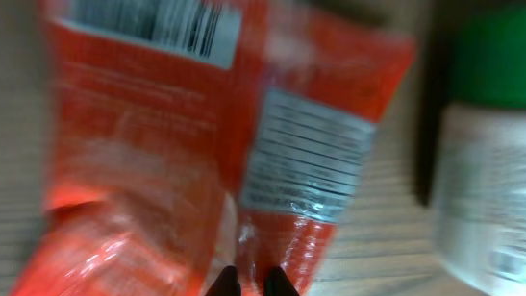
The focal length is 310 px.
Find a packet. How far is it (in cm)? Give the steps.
Pixel: (222, 95)
Edges: (52, 154), (351, 196)
Size in the image = √((351 - 52)² + (196 - 154)²) = 302 px
True size ≈ 11.4 cm
Distance from the camera = focal length × true size / size in the image = 310 × 11.4 / 302 = 11.7 cm
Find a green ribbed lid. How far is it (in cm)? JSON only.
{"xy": [504, 62], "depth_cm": 8.5}
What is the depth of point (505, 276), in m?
0.094
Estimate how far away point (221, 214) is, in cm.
11.5
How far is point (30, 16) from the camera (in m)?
0.103
